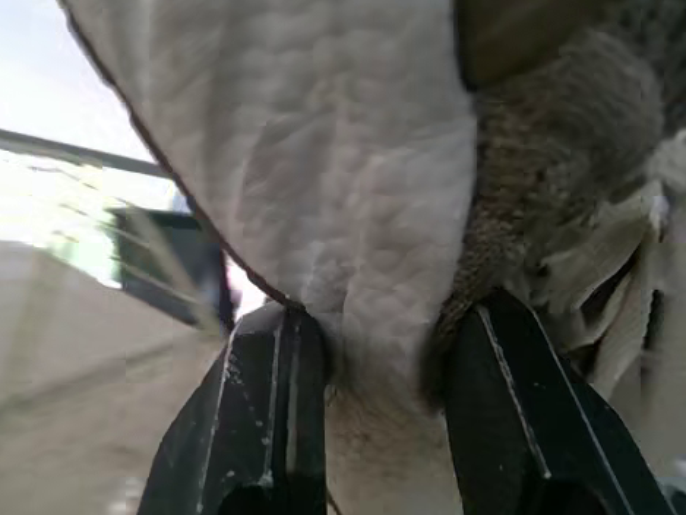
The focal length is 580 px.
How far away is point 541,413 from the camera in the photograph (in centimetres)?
6.4

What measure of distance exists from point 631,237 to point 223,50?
7.6 cm

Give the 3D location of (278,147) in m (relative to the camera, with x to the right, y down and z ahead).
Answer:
(-0.008, -0.013, 0.068)

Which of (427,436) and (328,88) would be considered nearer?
(328,88)

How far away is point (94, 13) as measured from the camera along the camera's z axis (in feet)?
0.226

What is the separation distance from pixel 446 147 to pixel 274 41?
2.2cm

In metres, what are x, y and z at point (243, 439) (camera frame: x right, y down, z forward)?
(-0.011, 0.020, 0.062)

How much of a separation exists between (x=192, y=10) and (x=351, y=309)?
0.041 metres

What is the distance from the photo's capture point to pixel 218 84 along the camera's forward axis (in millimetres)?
66

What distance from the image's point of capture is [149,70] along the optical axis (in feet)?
0.224

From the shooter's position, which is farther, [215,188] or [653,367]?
[653,367]

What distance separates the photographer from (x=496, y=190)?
6.4 cm

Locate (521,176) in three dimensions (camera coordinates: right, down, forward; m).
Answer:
(0.019, -0.009, 0.064)

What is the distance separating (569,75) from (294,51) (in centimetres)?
2.8

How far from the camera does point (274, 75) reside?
6.4 cm

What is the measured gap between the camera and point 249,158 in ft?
0.231

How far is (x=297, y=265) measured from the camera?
78 mm

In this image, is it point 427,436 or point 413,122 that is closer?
point 413,122

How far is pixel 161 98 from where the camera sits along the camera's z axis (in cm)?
7.0

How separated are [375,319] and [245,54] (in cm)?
3.6

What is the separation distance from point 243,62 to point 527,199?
0.116 feet
